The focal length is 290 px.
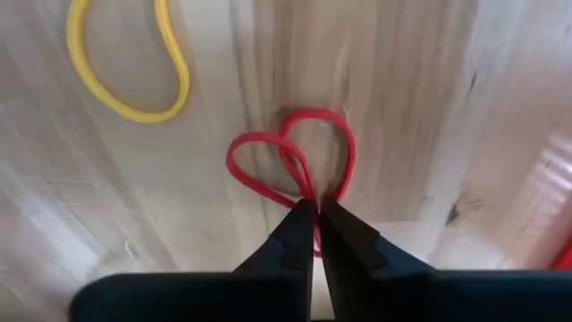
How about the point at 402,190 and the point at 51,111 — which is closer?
the point at 51,111

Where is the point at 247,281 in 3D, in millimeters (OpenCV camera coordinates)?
(-5, 14, 34)

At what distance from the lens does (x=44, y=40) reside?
79 millimetres

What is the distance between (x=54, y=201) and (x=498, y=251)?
0.196 m

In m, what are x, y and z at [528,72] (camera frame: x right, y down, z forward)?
(0.069, -0.026, 0.084)

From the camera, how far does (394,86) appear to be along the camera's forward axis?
3.41 inches

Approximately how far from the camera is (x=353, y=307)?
6.5cm

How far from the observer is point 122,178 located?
4.29 inches

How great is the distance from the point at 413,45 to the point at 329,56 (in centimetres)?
2.3

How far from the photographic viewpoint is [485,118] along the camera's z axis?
93mm

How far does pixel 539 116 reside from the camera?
0.092 m

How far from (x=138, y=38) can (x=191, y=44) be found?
14 mm

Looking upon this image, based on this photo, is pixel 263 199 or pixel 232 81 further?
pixel 263 199

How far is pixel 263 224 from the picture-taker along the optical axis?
0.124 m

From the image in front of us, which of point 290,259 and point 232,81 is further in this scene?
point 232,81

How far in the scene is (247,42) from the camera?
79mm

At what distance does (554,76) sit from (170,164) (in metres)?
0.125
